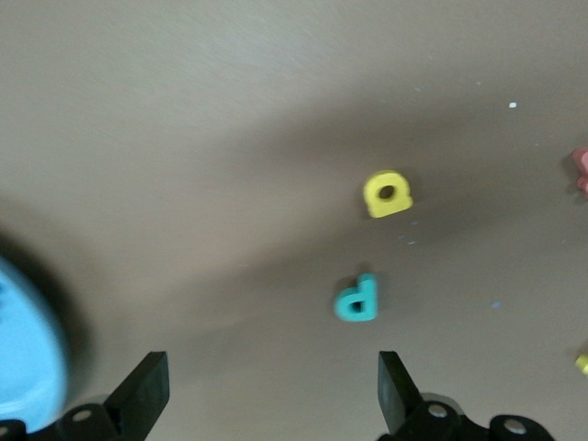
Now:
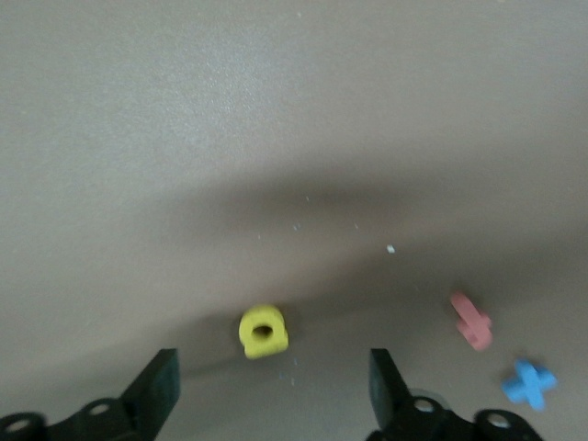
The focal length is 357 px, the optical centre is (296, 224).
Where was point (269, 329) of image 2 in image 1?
[393, 189]
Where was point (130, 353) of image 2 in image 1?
[267, 220]
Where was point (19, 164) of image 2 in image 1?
[163, 47]
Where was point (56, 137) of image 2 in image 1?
[193, 15]
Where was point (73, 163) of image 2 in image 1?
[209, 40]
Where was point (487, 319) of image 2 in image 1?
out of view
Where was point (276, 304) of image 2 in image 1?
[396, 168]
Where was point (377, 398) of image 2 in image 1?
on the gripper
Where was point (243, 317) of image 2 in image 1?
[366, 181]
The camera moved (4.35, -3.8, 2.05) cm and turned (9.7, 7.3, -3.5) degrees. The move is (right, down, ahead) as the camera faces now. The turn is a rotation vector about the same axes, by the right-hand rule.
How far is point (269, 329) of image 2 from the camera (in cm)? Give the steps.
Same point in image 1: (393, 189)
Lens distortion: small
With the camera's turn undone = (393, 189) rotated by (-9.7, -7.3, 3.5) degrees = (345, 254)
Parallax in x = 345 - 269 = 76 px
Pixels from centre = 345 - 296 = 49 px
Depth = (focal length * move right - pixels from centre * move ahead) / parallax = (357 * 4.35 - 49 * 2.05) / 76 = (1552.95 - 100.45) / 76 = 1452.5 / 76 = 19.1 cm
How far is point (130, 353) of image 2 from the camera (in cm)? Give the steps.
Same point in image 1: (267, 220)
Lens distortion: small
With the camera's turn undone = (267, 220) rotated by (-9.7, -7.3, 3.5) degrees = (218, 278)
Parallax in x = 218 - 130 = 88 px
Pixels from centre = 218 - 296 = -78 px
Depth = (focal length * move right - pixels from centre * move ahead) / parallax = (357 * 4.35 - (-78) * 2.05) / 88 = (1552.95 - (-159.9)) / 88 = 1712.85 / 88 = 19.5 cm
